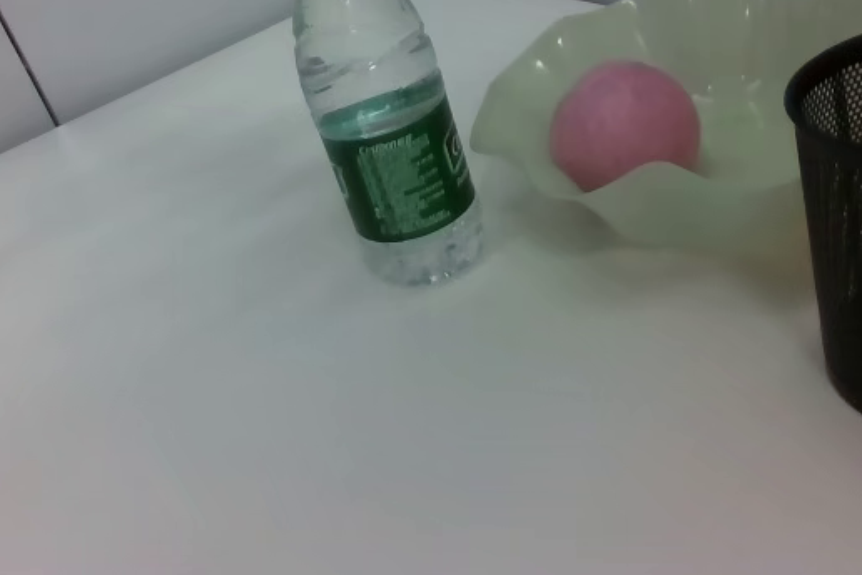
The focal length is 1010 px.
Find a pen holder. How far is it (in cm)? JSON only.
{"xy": [856, 234], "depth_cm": 28.9}
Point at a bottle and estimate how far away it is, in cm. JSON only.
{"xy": [388, 132], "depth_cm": 42.6}
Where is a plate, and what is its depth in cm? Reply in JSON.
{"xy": [764, 32], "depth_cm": 52.0}
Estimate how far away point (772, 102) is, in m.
0.505
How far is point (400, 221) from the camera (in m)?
0.443
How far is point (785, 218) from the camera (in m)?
0.357
